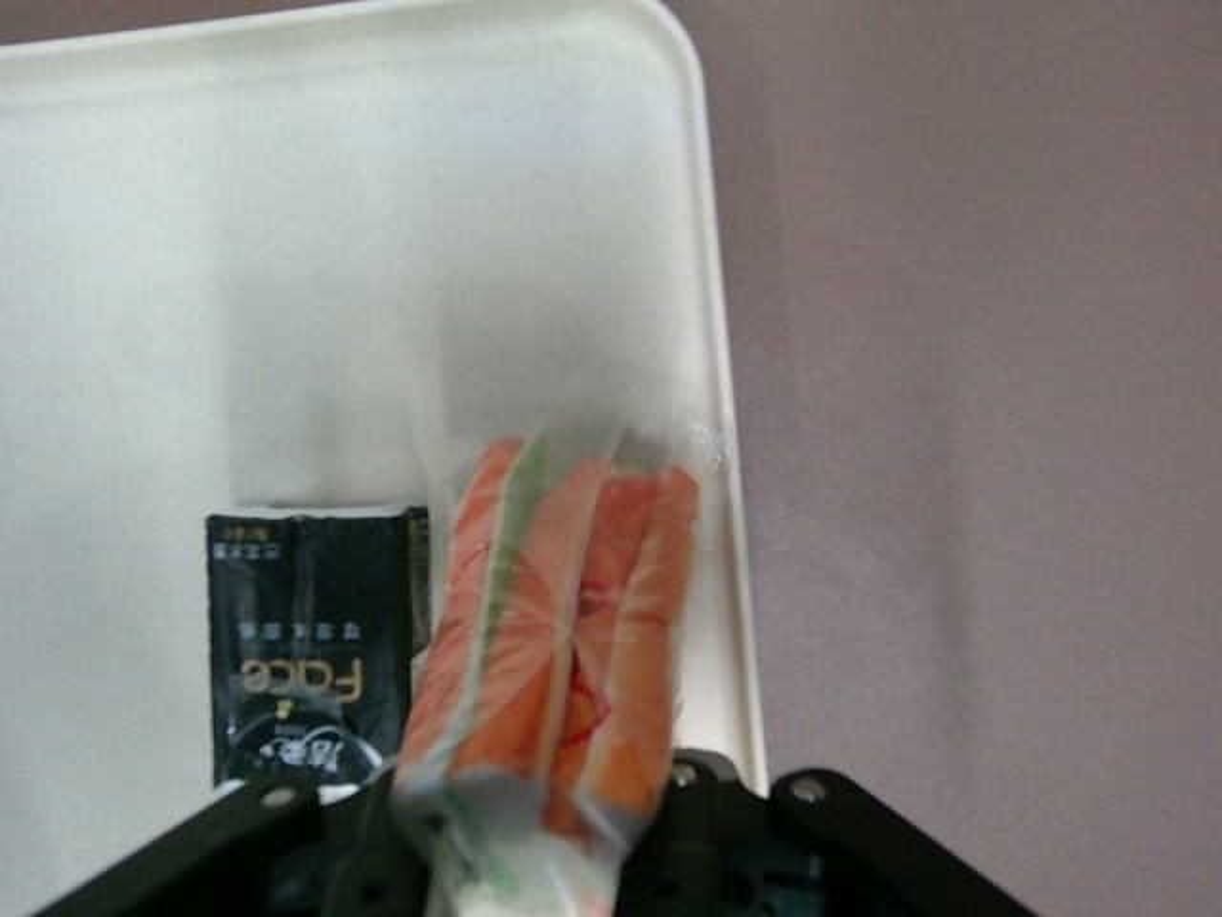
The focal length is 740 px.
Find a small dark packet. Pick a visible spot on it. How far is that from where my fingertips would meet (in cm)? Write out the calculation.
Where the fingertips would meet: at (573, 712), depth ≈ 15.5 cm
Small dark packet: at (316, 600), depth ≈ 18.5 cm
Forward = object depth − fingertip depth = 18.5 − 15.5 = 3.0 cm
Right of the fingertips ≈ -6.7 cm
Down from the fingertips ≈ -1.8 cm
Distance = √(forward² + right² + down²) = √(3.0² + (-6.7)² + (-1.8)²) = 7.6 cm
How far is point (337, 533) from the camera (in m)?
0.186
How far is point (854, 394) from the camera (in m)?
0.207
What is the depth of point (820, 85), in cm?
20.7
